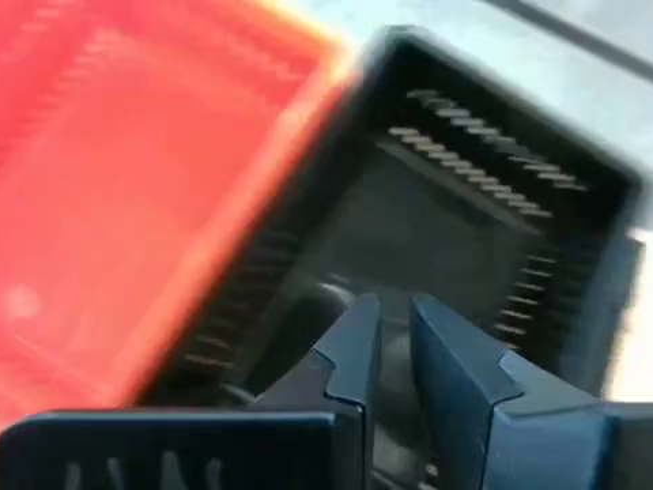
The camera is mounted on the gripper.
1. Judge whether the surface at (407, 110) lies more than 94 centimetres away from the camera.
no
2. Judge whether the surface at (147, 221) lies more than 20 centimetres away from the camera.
yes
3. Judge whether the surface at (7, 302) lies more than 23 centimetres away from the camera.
yes
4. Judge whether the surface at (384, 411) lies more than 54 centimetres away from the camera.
no
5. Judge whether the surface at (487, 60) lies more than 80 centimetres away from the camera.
no
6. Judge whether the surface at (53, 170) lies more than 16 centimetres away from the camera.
yes
